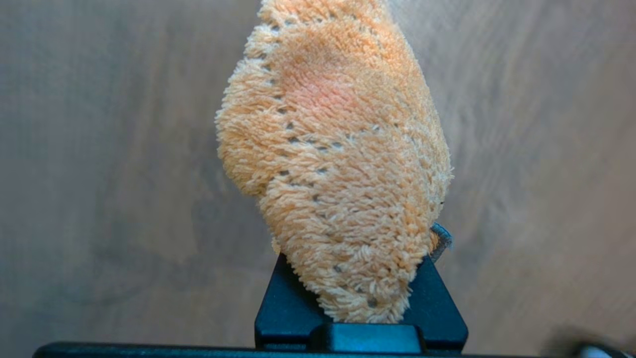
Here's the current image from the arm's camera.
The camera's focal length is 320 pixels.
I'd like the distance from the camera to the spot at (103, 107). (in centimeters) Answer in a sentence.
The distance between the lens and the spot at (103, 107) is 20.0 cm.
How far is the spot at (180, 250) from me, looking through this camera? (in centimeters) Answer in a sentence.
The distance between the lens and the spot at (180, 250) is 24.0 cm.
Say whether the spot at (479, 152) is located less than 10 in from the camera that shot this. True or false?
True
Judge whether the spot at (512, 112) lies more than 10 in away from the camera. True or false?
False
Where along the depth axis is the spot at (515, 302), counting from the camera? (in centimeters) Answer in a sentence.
The range from the camera to the spot at (515, 302) is 27.1 cm.
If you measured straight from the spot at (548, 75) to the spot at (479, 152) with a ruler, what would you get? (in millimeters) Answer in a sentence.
From the spot at (548, 75) to the spot at (479, 152) it is 62 mm.
